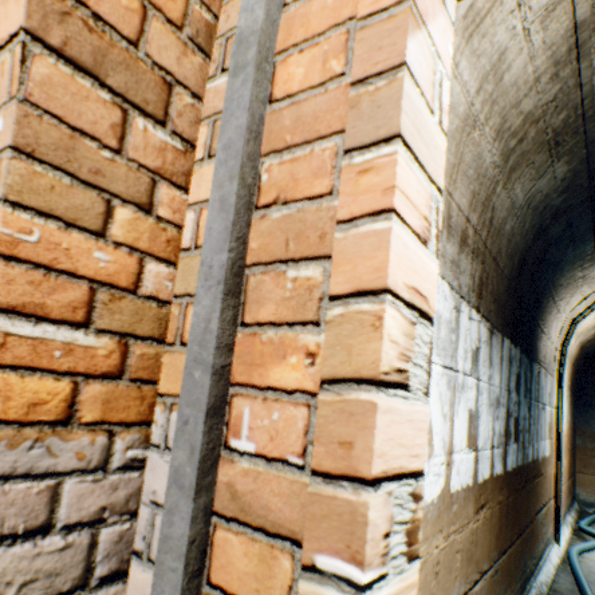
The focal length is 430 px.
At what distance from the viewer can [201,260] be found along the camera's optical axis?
0.72 m

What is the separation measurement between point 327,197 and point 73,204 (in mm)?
379

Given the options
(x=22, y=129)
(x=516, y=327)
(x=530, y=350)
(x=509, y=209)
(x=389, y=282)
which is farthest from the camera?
(x=530, y=350)

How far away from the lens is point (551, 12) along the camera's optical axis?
65.5 inches

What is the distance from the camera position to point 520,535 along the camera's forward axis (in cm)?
302

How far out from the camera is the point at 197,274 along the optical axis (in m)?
0.76

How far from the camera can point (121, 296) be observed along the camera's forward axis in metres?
0.70

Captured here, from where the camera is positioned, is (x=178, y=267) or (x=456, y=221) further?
(x=456, y=221)

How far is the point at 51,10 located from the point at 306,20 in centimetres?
40

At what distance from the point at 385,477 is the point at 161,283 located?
1.63 ft

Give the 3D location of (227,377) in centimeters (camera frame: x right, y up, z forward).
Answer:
(-11, -13, 67)

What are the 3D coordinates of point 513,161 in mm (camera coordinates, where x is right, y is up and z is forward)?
(1064, 661, 2184)

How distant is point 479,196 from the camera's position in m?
2.00

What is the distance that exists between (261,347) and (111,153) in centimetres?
39

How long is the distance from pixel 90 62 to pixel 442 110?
0.56 meters

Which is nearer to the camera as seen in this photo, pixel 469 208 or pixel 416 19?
pixel 416 19

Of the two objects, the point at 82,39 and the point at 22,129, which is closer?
the point at 22,129

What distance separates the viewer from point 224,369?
0.67 m

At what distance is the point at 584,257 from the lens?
386cm

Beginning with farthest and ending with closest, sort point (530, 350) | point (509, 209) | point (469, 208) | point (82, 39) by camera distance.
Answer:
point (530, 350), point (509, 209), point (469, 208), point (82, 39)

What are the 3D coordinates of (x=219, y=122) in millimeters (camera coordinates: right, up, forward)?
(-147, 324, 826)

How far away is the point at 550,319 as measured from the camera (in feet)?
13.9

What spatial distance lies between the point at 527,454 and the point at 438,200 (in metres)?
3.35
